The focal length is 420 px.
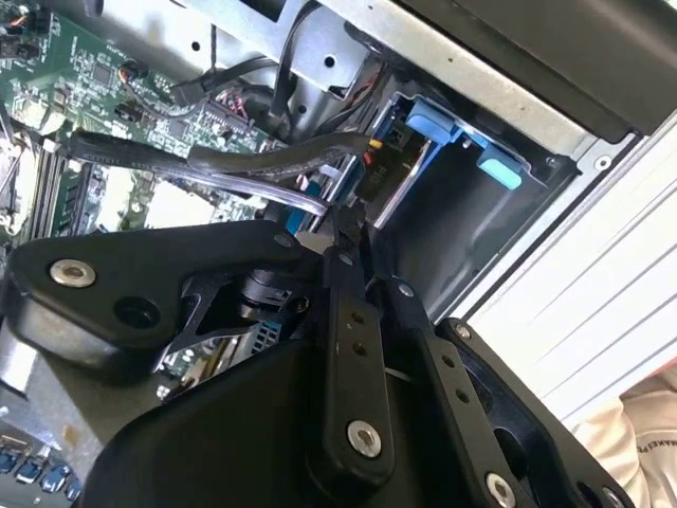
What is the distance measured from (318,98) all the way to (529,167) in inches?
6.98

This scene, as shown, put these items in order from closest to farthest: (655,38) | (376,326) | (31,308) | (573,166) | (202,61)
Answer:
(31,308)
(376,326)
(655,38)
(573,166)
(202,61)

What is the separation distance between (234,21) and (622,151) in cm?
16.6

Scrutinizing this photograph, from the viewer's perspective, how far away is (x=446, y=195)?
0.817 feet

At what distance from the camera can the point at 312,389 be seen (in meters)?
0.08

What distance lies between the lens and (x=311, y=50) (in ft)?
0.63

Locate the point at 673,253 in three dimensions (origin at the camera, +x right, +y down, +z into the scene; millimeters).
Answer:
(268, 0, 331)

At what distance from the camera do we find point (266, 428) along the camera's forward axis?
67 mm

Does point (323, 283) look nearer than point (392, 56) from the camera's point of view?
Yes

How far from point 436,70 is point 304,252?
0.228ft

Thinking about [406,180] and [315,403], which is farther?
[406,180]

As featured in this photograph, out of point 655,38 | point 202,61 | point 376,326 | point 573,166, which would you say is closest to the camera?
point 376,326

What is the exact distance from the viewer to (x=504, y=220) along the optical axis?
0.18 m

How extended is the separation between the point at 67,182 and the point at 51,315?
0.29 meters

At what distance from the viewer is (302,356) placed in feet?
0.28

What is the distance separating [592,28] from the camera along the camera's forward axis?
0.384 ft

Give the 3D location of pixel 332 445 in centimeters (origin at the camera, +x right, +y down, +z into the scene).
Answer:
(-0.1, 2.8, 6.1)

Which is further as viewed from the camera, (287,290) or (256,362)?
(287,290)

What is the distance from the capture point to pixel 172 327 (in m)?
0.07

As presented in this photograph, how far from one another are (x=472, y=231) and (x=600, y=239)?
19.2 centimetres

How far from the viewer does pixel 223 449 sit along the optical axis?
6.0 centimetres

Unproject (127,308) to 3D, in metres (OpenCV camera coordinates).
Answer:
(-0.036, 0.010, 0.072)

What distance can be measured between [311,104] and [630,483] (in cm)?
57.6
